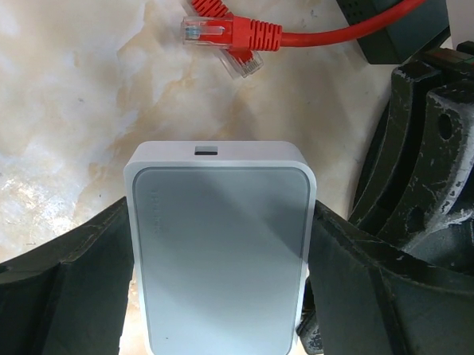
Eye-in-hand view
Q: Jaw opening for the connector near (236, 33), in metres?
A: Approximately 0.014 m.
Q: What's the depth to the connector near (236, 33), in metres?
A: It's 0.146 m away.
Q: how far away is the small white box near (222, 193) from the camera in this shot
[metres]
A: Looks like 0.124 m.
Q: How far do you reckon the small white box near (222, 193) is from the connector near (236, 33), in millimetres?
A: It's about 70 mm.
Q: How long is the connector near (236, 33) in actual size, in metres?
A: Maybe 0.042 m.
